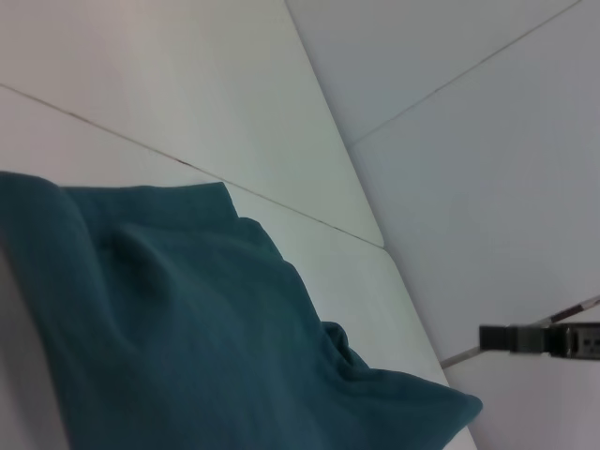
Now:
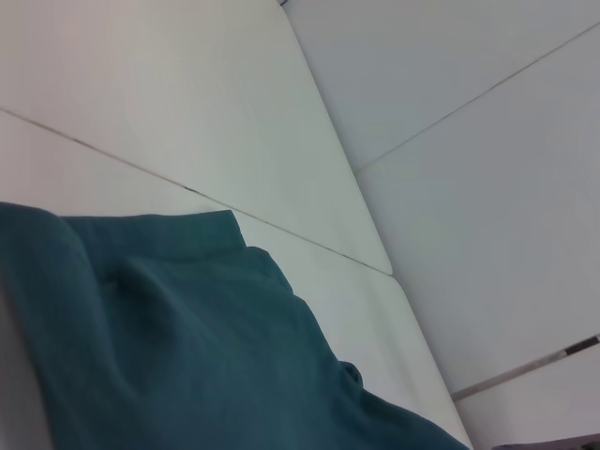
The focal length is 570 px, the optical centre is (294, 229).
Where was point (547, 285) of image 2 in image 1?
[534, 255]
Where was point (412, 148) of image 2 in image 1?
[404, 123]
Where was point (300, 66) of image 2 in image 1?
[293, 41]
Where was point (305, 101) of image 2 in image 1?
[298, 77]
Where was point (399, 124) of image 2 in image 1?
[392, 98]
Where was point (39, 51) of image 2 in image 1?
[35, 28]
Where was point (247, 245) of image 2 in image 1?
[239, 216]
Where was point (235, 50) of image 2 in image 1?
[228, 25]
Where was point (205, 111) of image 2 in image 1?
[198, 86]
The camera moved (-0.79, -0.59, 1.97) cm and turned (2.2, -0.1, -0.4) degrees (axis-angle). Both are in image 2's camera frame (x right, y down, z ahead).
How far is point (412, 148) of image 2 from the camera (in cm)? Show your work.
Same point in image 1: (404, 123)
Lens distortion: small
Without the rotation = (404, 123) rotated by (-2.2, 0.1, 0.4) degrees = (405, 146)
Disparity in x = 405 − 412 = -7 px, too small to triangulate
Depth ≈ 88.4 cm
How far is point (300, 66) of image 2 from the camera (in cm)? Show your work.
Same point in image 1: (293, 41)
Lens distortion: small
Without the rotation = (293, 41) rotated by (-2.2, 0.1, 0.4) degrees = (295, 65)
Disparity in x = 295 − 300 = -5 px, too small to triangulate
Depth ≈ 96.9 cm
